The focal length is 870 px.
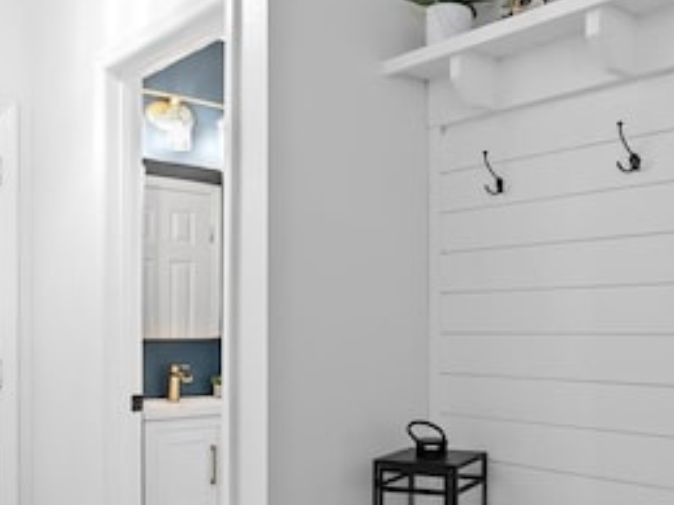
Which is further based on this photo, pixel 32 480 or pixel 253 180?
pixel 32 480

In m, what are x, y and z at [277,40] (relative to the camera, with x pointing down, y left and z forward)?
(-0.53, 0.13, 2.33)

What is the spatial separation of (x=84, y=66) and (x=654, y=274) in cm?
225

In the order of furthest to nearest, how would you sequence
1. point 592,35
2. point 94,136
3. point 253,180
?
1. point 94,136
2. point 253,180
3. point 592,35

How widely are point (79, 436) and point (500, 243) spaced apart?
1.77 metres

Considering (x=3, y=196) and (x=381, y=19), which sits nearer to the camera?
(x=381, y=19)

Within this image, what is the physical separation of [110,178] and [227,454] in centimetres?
126

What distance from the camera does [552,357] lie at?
219 cm

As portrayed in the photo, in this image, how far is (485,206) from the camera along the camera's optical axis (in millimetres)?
2422

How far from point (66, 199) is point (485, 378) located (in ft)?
6.04

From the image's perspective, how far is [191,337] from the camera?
3.92 meters

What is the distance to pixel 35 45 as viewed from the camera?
12.4ft

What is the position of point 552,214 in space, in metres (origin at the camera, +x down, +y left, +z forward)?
(-0.10, -0.57, 2.22)

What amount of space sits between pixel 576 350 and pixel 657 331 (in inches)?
9.8

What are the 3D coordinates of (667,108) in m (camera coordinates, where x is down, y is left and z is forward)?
(-0.34, -0.77, 1.95)

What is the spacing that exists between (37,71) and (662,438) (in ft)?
9.44

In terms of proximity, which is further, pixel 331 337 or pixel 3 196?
pixel 3 196

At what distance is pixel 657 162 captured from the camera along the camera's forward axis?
197 cm

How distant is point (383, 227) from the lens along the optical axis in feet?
8.16

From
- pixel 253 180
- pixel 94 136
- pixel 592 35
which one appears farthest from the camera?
pixel 94 136

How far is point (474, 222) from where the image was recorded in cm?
245

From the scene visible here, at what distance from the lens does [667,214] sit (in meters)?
1.94

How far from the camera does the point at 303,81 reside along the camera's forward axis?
2.36m
